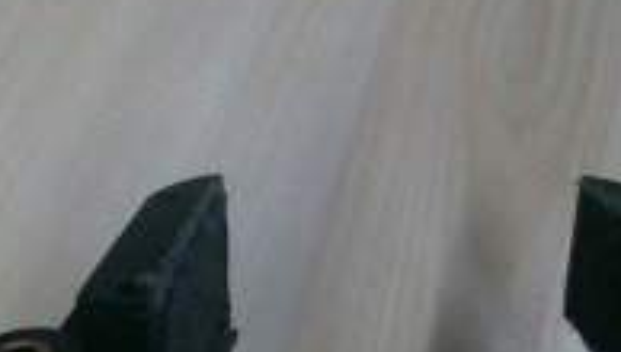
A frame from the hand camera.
Need depth of the point at (606, 344) from the camera. Answer in centimeters.
Answer: Estimated at 9.1 cm.
Give me the depth of the point at (219, 72). Answer in centimeters.
Answer: Approximately 17.3 cm.
Estimate the camera's range to the point at (523, 75). Answer in centimeters.
Answer: I'd estimate 16.7 cm.
